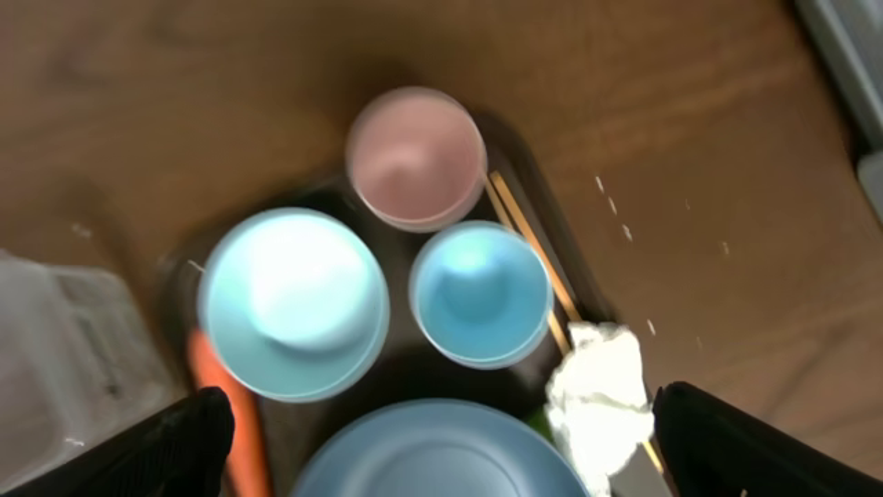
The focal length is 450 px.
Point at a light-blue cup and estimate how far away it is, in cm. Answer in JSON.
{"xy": [479, 290], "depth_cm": 29.1}
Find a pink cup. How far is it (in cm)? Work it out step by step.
Pixel: (415, 147)
Edge pixels: (356, 190), (476, 130)
Span in pixels = sqrt((476 - 356)**2 + (190 - 130)**2) = 134 px
Physical span ~ 7.6 cm
Distance = focal length * physical span / span in pixels = 450 * 7.6 / 134 = 25.5 cm
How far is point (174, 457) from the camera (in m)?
0.074
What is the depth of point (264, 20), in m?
0.353
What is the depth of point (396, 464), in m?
0.323
